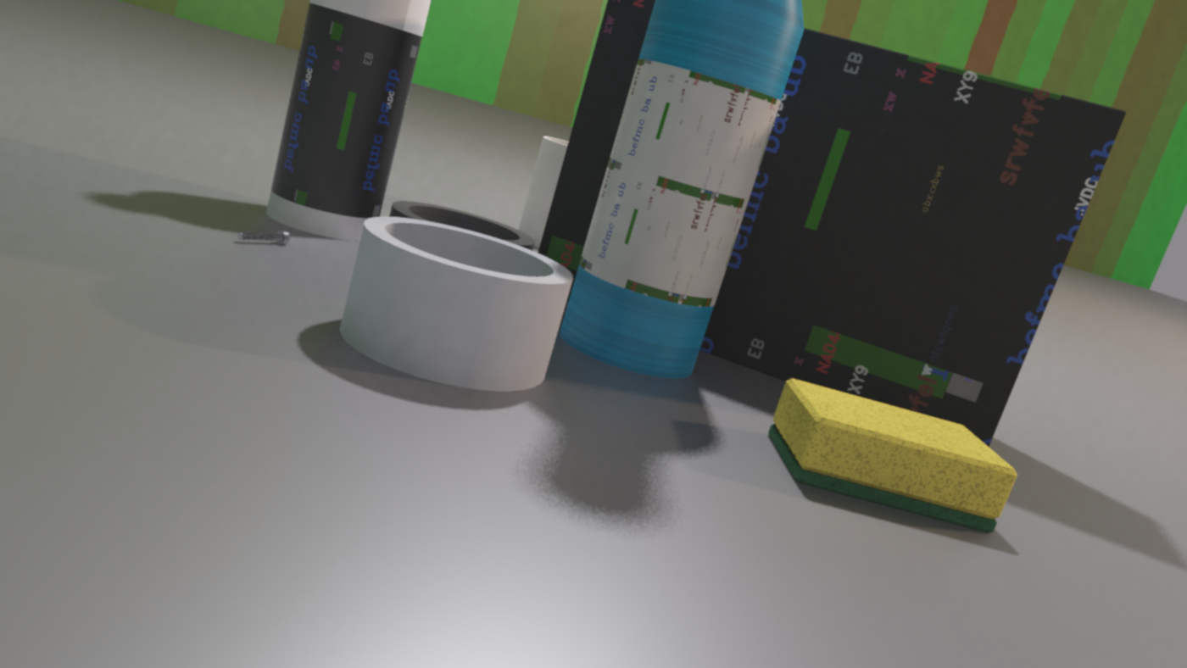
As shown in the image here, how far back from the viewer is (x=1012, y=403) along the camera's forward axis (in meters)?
0.711

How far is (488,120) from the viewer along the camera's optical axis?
95.19 inches

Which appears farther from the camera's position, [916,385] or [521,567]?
[916,385]

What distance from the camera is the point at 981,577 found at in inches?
13.82

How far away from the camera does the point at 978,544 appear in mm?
385

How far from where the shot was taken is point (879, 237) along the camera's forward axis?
1.763 ft

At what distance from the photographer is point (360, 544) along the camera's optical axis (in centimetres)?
24.8

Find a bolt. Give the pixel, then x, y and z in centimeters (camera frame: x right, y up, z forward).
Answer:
(278, 237), at (-17.5, 5.3, 53.1)

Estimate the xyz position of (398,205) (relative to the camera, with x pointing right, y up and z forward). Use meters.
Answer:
(-0.128, 0.084, 0.626)

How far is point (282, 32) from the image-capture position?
3198 mm

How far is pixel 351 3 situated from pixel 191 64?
1.104 m

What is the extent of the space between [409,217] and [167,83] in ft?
2.353

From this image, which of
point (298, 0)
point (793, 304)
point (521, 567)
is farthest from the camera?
point (298, 0)

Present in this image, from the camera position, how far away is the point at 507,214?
2.960ft

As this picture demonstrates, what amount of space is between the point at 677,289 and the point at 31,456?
0.306 metres

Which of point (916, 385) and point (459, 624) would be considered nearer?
point (459, 624)

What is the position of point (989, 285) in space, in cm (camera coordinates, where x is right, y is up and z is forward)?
(21.6, 2.7, 52.2)

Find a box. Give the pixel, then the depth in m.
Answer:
(876,219), 0.537 m

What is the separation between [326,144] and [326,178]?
0.020m
